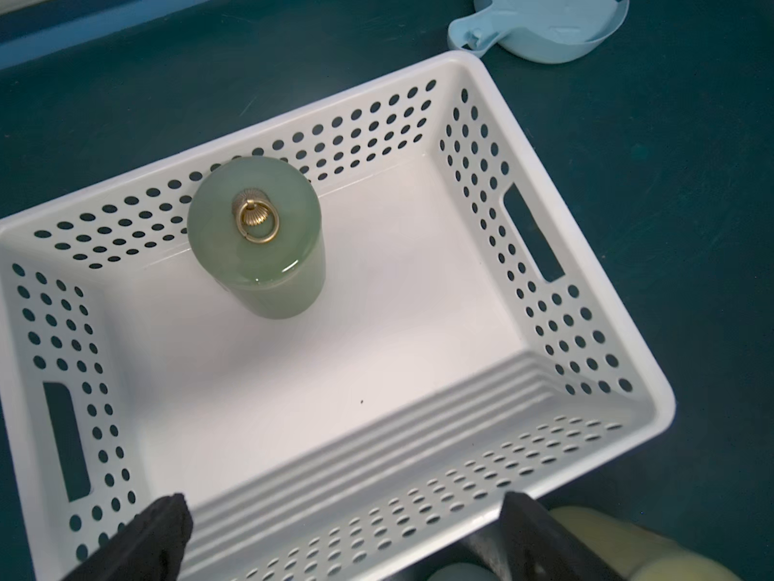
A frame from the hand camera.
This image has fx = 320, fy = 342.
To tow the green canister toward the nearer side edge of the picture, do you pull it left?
yes
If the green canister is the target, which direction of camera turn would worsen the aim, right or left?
right
